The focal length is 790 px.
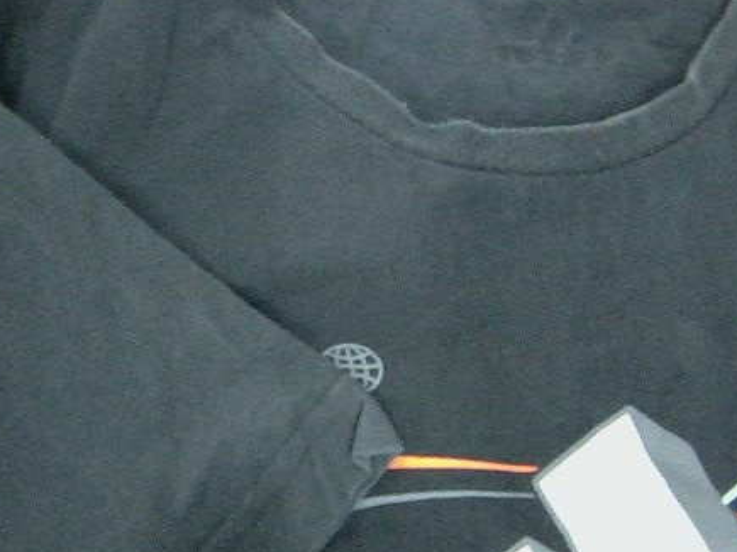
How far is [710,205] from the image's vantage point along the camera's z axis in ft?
0.850

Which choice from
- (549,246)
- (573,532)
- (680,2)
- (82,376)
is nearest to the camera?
(82,376)

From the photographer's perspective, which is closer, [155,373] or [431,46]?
[155,373]

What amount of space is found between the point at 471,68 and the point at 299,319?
0.336ft

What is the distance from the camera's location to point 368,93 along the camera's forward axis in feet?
0.799

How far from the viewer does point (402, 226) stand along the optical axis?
0.761 feet

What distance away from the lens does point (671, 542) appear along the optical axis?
0.703 feet

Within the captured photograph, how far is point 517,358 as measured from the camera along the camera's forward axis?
227 millimetres

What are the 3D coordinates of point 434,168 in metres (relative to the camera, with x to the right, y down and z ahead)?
(0.020, -0.032, 0.240)

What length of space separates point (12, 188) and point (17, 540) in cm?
8.4

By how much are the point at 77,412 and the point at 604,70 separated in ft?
0.643

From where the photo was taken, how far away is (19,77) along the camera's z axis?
219 millimetres

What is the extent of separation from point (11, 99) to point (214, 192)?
6.1cm

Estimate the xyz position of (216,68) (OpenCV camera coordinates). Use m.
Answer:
(-0.045, -0.062, 0.235)

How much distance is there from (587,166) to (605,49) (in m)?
0.046

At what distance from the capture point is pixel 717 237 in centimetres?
25.6

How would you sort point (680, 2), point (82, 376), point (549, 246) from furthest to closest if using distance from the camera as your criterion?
point (680, 2), point (549, 246), point (82, 376)

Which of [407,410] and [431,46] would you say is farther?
[431,46]

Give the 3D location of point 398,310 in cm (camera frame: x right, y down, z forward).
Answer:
(0.9, 1.0, 22.4)

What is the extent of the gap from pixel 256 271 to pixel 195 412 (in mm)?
45

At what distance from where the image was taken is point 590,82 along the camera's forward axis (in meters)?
0.264

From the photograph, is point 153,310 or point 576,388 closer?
point 153,310

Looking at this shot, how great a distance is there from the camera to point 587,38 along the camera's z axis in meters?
0.270
